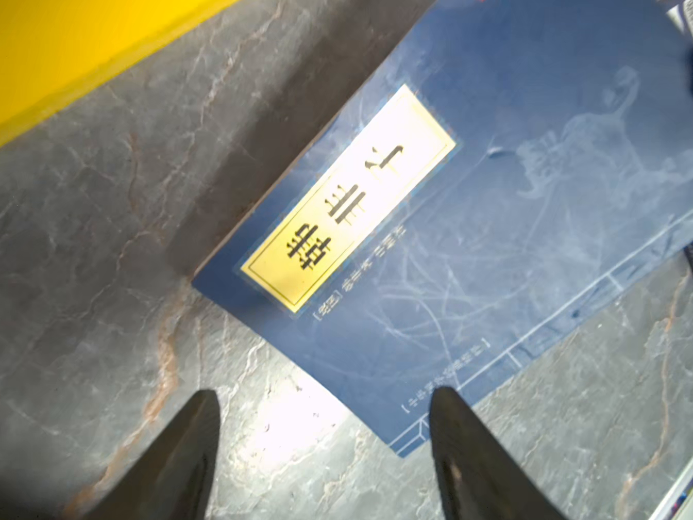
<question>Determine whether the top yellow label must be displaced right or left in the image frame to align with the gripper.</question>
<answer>left</answer>
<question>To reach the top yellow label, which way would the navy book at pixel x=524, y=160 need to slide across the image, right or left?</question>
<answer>left</answer>
